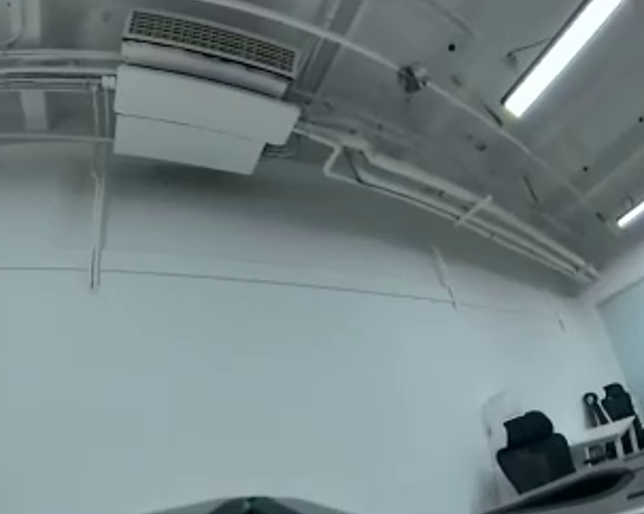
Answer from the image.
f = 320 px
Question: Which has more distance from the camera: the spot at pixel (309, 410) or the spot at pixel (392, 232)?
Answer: the spot at pixel (392, 232)

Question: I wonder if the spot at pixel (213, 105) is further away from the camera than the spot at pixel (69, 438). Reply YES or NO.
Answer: YES

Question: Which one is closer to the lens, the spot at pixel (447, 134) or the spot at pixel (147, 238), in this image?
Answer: the spot at pixel (147, 238)

